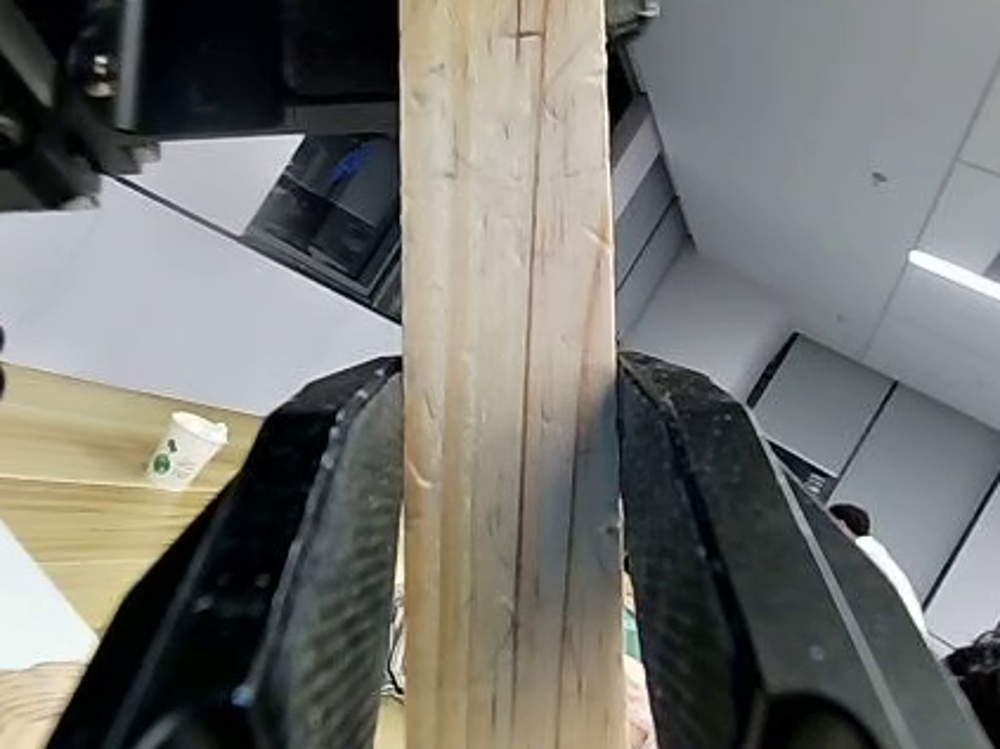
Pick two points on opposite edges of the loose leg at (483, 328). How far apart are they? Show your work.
Real size ≈ 2.8 cm
Opposite edges: (405, 330), (613, 326)
Apparent size = √((613 - 405)² + (330 - 326)²) = 208 px
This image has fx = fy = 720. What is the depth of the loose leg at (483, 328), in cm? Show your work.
Distance from the camera = focal length · real size / apparent size = 720 · 2.8 / 208 = 9.7 cm
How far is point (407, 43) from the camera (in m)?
0.101
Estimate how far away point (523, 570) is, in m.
0.095
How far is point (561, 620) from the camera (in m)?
0.095
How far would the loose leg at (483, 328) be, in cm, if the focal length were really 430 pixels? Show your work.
Distance from the camera = focal length · real size / apparent size = 430 · 2.8 / 208 = 5.8 cm
